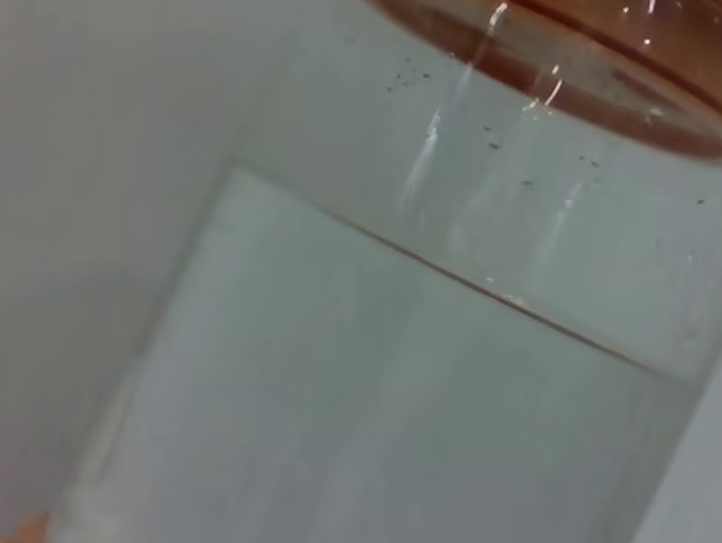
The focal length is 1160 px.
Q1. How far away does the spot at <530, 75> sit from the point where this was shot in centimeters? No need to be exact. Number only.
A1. 27

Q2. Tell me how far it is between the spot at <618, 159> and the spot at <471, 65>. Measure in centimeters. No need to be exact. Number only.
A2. 4

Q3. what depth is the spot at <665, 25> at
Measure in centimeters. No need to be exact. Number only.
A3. 26

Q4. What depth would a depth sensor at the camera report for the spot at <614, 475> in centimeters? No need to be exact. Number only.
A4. 28

